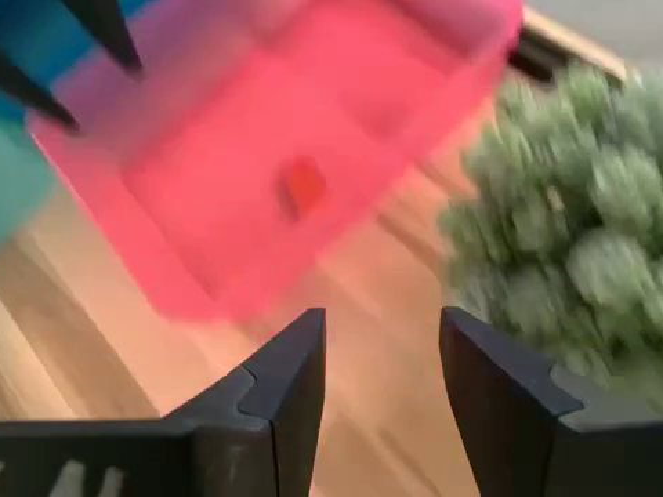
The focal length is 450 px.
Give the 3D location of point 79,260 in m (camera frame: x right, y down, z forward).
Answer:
(-0.182, 0.008, 0.328)

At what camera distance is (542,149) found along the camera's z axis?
5.76 inches

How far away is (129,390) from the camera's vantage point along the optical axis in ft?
0.95

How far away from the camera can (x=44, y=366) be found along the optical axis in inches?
12.07

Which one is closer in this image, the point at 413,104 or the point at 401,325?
the point at 401,325

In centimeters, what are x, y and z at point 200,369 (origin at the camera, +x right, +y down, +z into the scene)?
(-8.2, 7.6, 28.3)

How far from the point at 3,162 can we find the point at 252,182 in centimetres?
22.0

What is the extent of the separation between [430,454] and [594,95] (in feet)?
0.63

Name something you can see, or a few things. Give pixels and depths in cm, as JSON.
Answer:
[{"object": "plant", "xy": [626, 249], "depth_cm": 12.2}]

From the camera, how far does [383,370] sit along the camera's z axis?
0.26 meters

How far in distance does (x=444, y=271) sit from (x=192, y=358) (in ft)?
0.55

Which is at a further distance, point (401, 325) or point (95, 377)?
point (95, 377)

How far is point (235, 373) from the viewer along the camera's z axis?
7.3cm

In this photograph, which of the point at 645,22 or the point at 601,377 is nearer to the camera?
the point at 601,377

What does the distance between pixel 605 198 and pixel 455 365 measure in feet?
0.26

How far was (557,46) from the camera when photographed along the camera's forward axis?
0.918 feet

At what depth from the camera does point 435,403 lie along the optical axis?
0.25 meters

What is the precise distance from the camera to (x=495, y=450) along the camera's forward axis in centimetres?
7.6
